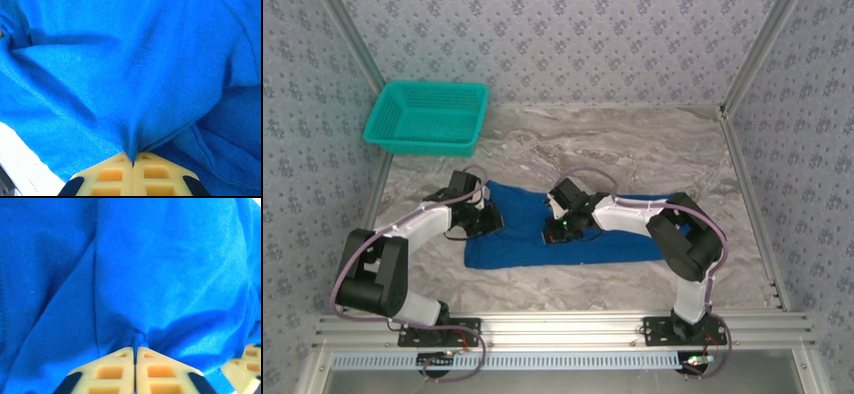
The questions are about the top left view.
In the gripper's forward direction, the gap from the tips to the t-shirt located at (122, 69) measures 5 mm.
